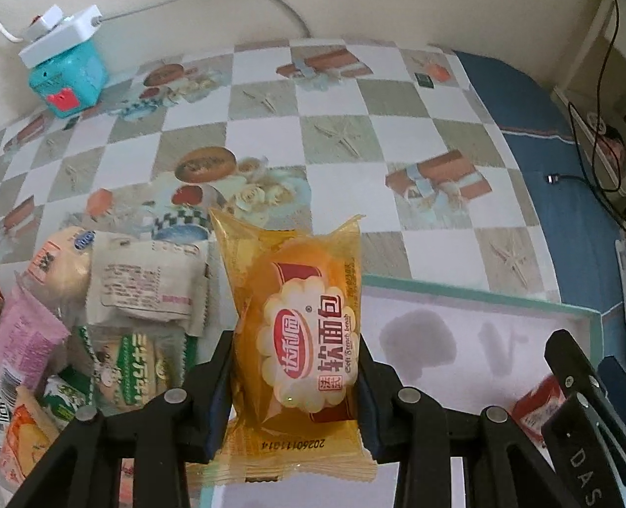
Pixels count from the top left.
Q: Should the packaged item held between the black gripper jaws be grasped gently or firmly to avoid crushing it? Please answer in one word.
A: Gently
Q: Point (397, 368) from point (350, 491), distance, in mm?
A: 89
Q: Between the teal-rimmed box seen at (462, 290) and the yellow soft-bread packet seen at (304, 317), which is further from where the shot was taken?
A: teal-rimmed box
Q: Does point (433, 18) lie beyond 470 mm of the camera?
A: no
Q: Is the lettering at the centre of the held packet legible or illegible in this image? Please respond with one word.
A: Legible
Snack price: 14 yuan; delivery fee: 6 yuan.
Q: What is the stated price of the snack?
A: 14 yuan
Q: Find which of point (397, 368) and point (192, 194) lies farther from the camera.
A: point (192, 194)
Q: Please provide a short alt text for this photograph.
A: A black gripper holds a wrapped snack above a table with a checked covering and other packaged items.
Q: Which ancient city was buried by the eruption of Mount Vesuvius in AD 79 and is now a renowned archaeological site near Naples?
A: The ancient city was Pompeii.
